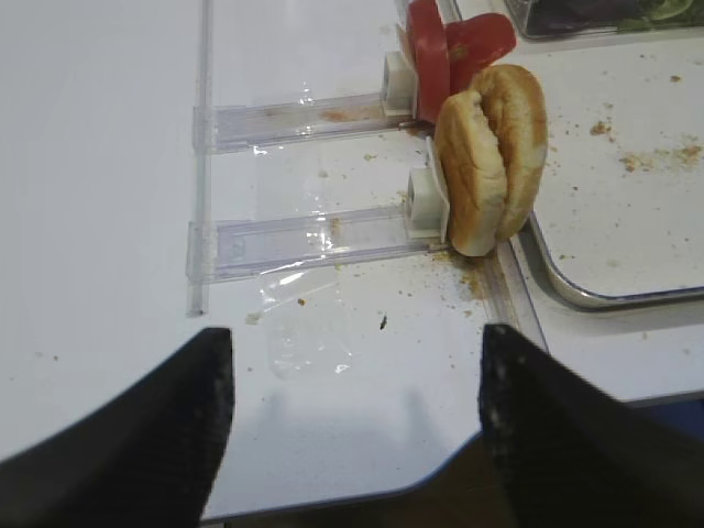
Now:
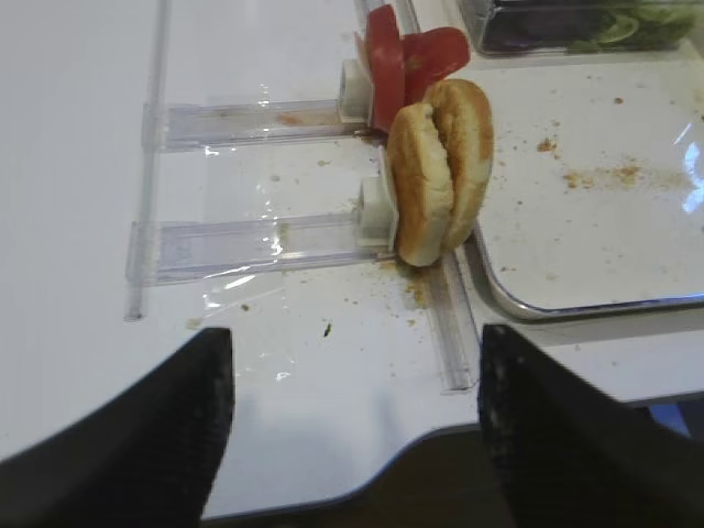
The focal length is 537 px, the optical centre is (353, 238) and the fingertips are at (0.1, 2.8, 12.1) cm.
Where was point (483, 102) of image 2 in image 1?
[534, 86]
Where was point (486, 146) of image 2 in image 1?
[540, 131]
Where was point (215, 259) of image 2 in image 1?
[269, 255]
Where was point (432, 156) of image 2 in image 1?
[483, 144]
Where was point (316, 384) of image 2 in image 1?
[374, 376]
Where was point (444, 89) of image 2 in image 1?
[492, 75]
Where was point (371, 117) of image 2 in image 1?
[416, 108]
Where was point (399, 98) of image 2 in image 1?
[445, 87]
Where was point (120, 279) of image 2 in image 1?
[180, 278]
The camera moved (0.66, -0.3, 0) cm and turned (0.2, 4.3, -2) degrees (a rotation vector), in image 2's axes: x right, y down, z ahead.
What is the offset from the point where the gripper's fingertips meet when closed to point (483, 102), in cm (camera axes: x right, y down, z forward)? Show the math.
Same point in image 1: (534, 86)
Lens distortion: small, but the point shifts too little to triangulate reliably
Depth by eye ~ 25.7 cm
Right of the camera = (x - centre x) * depth / focal length = (483 - 353) * 25.7 / 537 = 6.2 cm
Down from the camera = (y - centre y) * depth / focal length = (102 - 238) * 25.7 / 537 = -6.5 cm
Offset = (right, down, depth) - fingertips = (6.2, -6.5, 25.7) - (0.1, 2.8, 12.1) = (6.1, -9.3, 13.6) cm
Between the fingers? no
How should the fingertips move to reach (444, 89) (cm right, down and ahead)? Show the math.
Same point in image 1: (492, 75)
Lens distortion: small, but the point shifts too little to triangulate reliably
Depth by eye ~ 27.8 cm
Right of the camera = (x - centre x) * depth / focal length = (444 - 353) * 27.8 / 537 = 4.7 cm
Down from the camera = (y - centre y) * depth / focal length = (89 - 238) * 27.8 / 537 = -7.7 cm
Offset = (right, down, depth) - fingertips = (4.7, -7.7, 27.8) - (0.1, 2.8, 12.1) = (4.6, -10.5, 15.7) cm
Between the fingers? no
